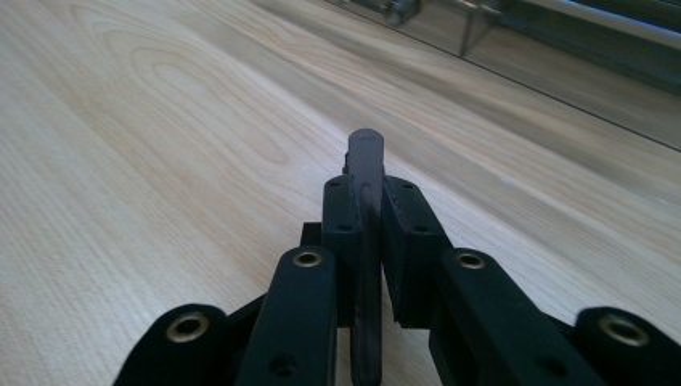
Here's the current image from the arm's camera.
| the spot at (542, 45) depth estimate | 17.5 centimetres |
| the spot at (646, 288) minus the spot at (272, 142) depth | -4.2 centimetres |
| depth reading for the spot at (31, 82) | 18.3 centimetres |
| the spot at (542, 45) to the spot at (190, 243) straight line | 18.8 centimetres |
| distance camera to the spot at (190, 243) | 12.6 centimetres |
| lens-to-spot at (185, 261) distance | 12.2 centimetres |
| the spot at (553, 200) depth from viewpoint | 12.7 centimetres |
